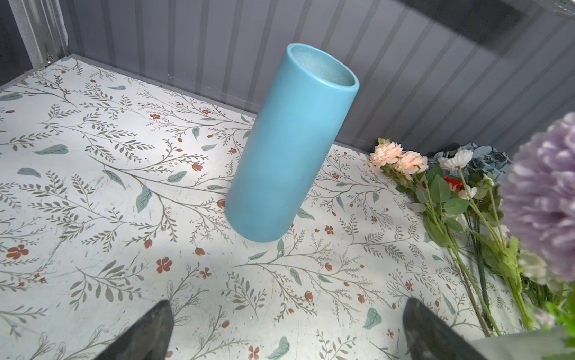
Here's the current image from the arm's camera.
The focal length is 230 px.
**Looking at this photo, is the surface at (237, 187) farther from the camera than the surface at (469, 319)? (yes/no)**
no

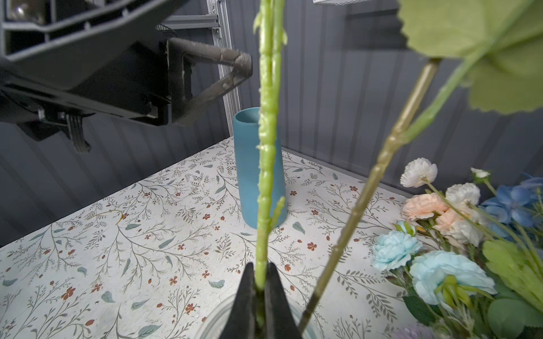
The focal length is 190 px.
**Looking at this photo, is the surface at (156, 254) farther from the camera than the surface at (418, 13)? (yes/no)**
yes

